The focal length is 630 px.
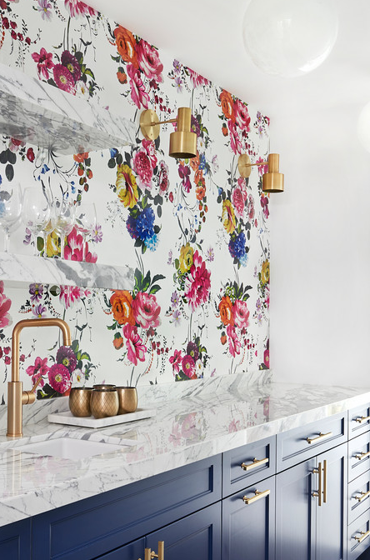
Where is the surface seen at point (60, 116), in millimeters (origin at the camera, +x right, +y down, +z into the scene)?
(-374, -489, 1934)

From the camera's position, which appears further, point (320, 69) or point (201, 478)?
point (320, 69)

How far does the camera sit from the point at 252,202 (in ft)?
12.2

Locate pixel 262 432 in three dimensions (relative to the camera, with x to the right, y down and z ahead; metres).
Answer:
(0.27, 0.53, 2.18)

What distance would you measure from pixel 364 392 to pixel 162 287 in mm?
1229

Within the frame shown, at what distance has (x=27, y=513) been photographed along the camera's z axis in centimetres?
124

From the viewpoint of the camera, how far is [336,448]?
9.57 ft

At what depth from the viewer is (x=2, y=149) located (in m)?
2.10

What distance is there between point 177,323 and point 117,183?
73 cm

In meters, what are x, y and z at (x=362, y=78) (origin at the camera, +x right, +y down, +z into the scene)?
(0.88, -1.00, 3.25)

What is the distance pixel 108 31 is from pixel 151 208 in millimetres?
736

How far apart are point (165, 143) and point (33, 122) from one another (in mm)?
1051

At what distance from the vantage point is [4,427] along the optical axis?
2.01m

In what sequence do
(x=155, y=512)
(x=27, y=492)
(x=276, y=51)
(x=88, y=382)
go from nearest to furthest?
(x=27, y=492)
(x=155, y=512)
(x=276, y=51)
(x=88, y=382)

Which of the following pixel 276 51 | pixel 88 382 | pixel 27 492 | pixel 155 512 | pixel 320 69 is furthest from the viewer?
pixel 320 69

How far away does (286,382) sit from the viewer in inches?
149

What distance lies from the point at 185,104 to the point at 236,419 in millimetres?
1602

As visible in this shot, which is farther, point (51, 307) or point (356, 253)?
point (356, 253)

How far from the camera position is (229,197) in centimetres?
348

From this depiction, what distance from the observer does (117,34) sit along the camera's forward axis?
269 centimetres

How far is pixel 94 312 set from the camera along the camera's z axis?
247 cm

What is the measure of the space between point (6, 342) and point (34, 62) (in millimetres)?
989
